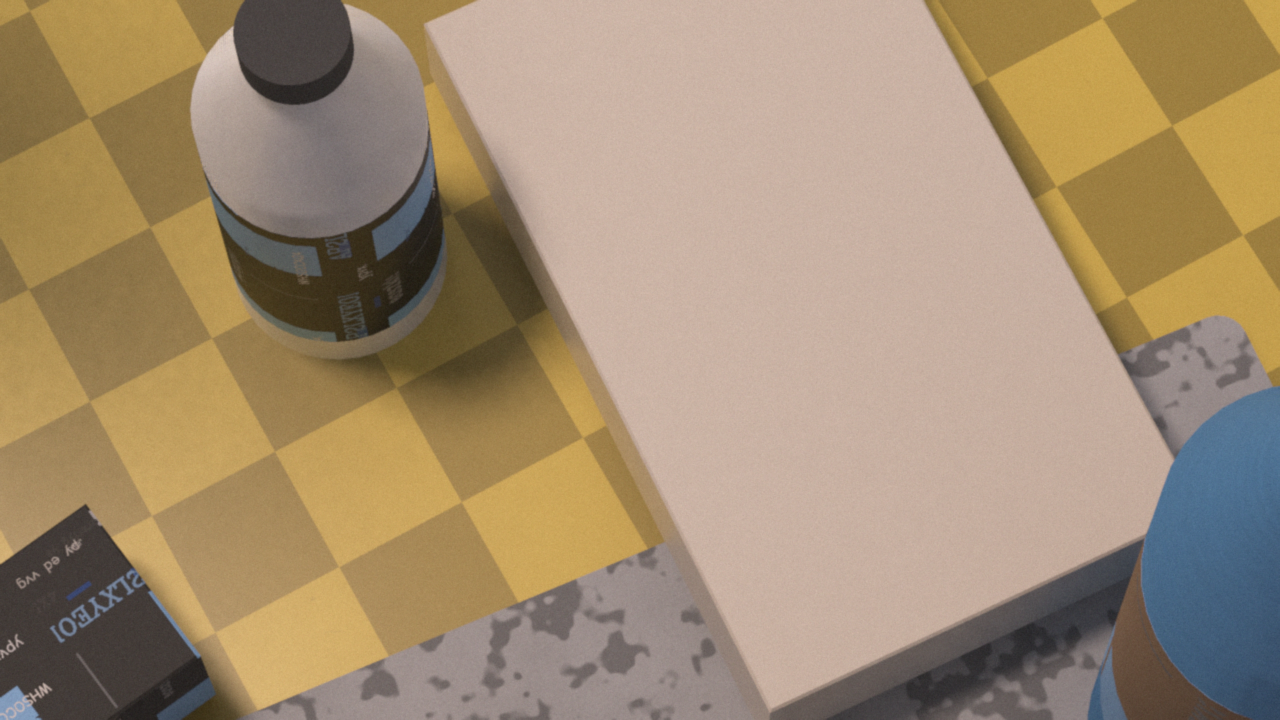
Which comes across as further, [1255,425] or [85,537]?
[85,537]

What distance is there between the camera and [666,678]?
1.201m

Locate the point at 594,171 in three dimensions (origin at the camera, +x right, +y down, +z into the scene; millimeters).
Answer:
(-13, -53, 1211)

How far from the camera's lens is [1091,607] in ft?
3.959

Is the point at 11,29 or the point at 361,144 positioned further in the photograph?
the point at 11,29

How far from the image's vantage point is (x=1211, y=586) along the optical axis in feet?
3.284

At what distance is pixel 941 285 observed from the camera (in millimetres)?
1199

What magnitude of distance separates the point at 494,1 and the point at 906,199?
0.433ft

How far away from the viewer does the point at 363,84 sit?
3.654ft

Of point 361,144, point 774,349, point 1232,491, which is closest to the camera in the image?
point 1232,491

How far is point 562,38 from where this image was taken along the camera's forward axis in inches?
48.22

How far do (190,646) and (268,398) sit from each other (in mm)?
97

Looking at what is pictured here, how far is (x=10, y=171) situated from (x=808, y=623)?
278 mm

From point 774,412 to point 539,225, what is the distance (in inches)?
3.38

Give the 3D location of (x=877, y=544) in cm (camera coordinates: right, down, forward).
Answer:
(6.5, 5.0, 117.4)

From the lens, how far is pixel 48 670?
3.807ft

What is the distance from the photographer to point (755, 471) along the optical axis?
118.1 centimetres
